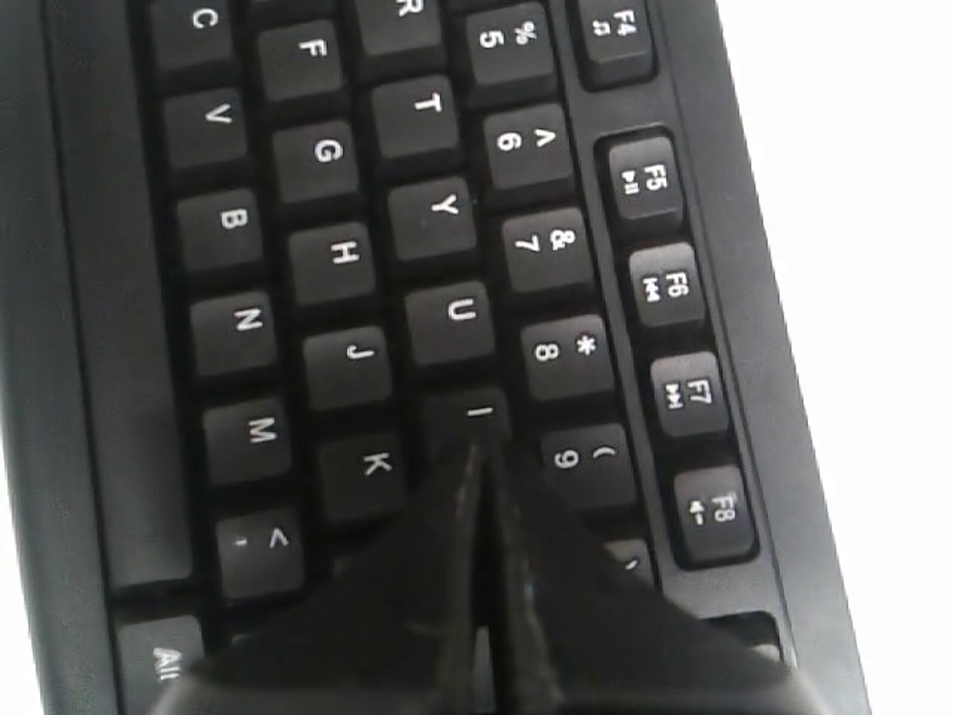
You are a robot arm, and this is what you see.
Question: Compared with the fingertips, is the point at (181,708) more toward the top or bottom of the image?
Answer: The point at (181,708) is nearer the bottom of the image than the fingertips.

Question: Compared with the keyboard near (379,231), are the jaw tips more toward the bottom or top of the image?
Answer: The jaw tips are nearer the bottom of the image than the keyboard near (379,231).

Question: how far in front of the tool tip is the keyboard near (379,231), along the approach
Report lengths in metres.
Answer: Looks like 0.029 metres.

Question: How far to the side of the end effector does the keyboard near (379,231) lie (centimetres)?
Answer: Best guess: 1.9 centimetres left.

